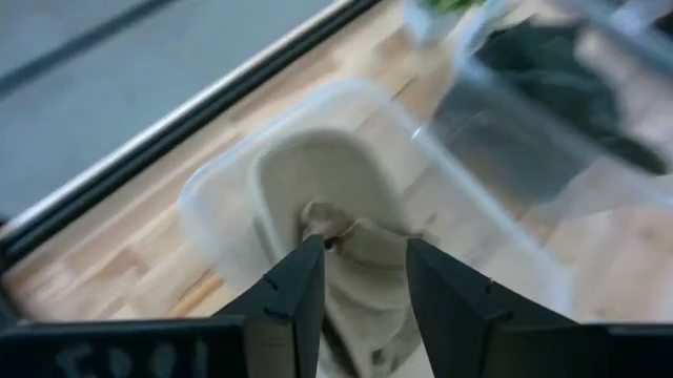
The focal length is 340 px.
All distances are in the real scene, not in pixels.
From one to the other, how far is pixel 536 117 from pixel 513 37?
0.366 ft

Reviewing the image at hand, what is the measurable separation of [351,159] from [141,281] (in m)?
0.261

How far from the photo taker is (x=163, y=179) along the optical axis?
407 mm

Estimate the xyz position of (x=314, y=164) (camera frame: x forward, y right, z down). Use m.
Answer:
(0.299, -0.021, -0.025)

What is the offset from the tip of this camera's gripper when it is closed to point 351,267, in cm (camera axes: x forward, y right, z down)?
(18.7, 0.1, 4.6)

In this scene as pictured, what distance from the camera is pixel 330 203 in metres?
0.297

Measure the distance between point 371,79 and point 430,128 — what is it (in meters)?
0.117

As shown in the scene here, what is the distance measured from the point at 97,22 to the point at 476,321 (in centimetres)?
202.0

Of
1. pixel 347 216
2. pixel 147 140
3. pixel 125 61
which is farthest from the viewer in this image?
pixel 125 61

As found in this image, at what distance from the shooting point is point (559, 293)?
0.426m

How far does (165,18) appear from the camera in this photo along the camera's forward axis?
160.7 centimetres

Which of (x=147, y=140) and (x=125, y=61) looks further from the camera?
(x=125, y=61)

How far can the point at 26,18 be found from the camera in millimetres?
1484

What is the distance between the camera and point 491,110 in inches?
15.19

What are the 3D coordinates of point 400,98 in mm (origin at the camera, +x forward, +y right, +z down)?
(507, 91, -141)

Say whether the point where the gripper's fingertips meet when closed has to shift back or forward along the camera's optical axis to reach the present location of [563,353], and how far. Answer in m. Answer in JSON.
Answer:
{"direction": "back", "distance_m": 0.066}

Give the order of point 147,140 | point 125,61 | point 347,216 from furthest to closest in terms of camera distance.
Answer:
point 125,61 > point 147,140 > point 347,216

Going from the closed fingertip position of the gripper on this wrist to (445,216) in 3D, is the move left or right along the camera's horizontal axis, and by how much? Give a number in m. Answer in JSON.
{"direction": "right", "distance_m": 0.128}

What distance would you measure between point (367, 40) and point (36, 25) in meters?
1.728

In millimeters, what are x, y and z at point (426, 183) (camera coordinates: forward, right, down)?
(459, 117, -13)

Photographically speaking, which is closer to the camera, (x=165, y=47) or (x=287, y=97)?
(x=287, y=97)

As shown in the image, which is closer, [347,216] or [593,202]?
[347,216]

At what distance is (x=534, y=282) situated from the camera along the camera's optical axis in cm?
42.7

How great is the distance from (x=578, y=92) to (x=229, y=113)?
0.411 metres

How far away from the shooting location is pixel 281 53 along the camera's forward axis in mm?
502

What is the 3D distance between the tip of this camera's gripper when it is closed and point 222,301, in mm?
306

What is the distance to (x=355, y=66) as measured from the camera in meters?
0.518
